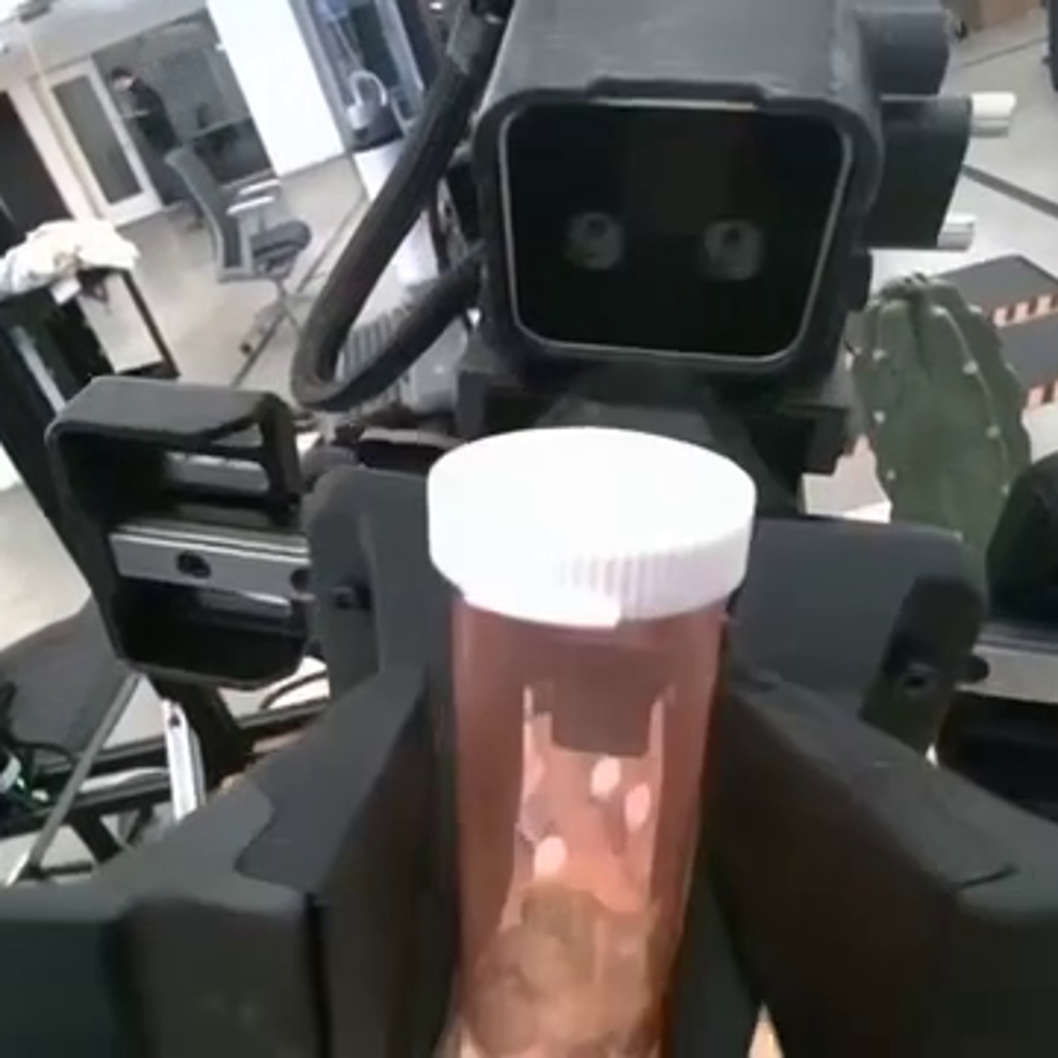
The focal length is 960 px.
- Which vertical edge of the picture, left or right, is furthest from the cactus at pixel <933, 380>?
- Left
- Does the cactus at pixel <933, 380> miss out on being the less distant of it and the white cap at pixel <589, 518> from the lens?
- Yes
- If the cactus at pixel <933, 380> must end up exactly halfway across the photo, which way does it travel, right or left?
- Left
